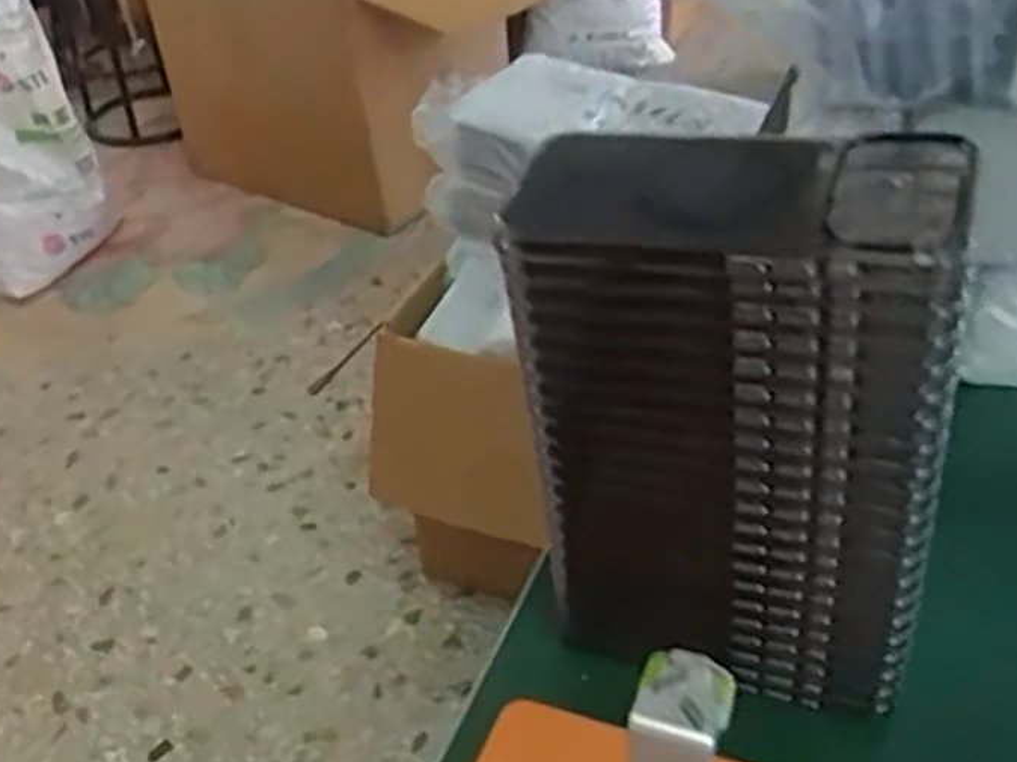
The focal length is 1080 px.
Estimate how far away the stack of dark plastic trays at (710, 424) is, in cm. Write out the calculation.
Opposite edges: (759, 137), (759, 696)
Real size ≈ 22.1 cm
Apparent size = 696 - 137 = 559 px
Depth = focal length * real size / apparent size = 1080 * 22.1 / 559 = 42.7 cm
